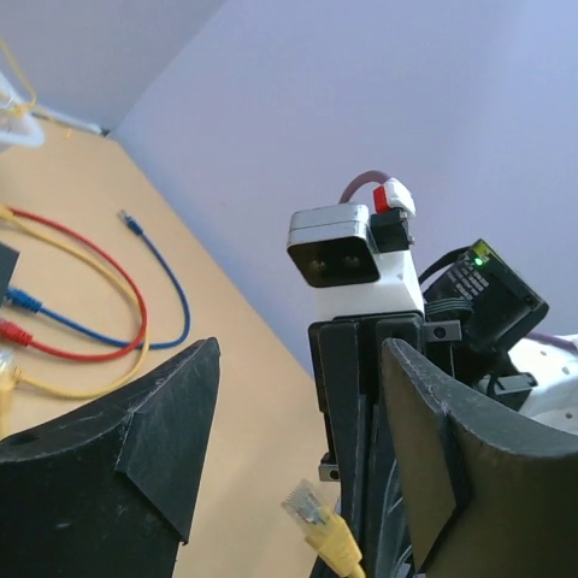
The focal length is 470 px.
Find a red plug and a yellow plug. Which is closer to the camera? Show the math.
Red plug: at (6, 330), depth ≈ 38.3 cm
Yellow plug: at (328, 532), depth ≈ 16.4 cm
Compare the depths: 16.4 < 38.3
Answer: yellow plug
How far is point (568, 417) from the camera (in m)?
0.455
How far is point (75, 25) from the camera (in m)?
0.654
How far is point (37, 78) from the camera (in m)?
0.686
